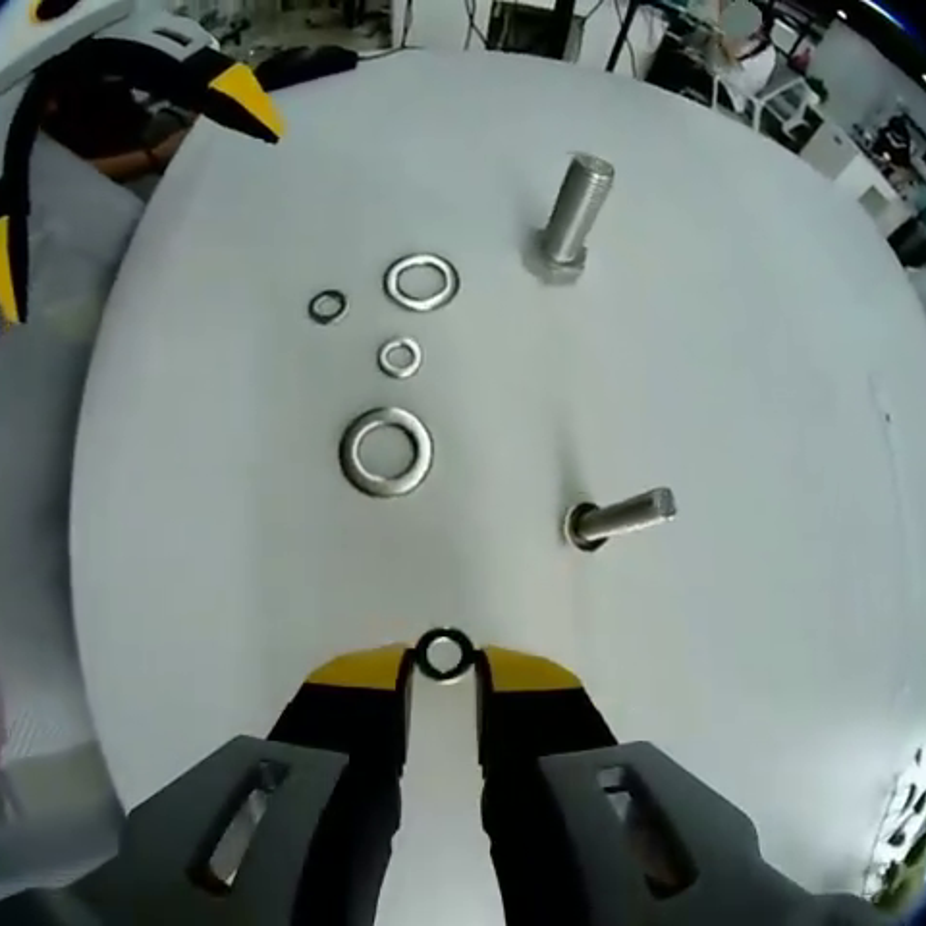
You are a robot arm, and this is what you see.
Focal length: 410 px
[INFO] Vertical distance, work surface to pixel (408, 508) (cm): 0.0
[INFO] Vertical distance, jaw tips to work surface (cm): 1.5
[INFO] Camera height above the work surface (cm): 15.2
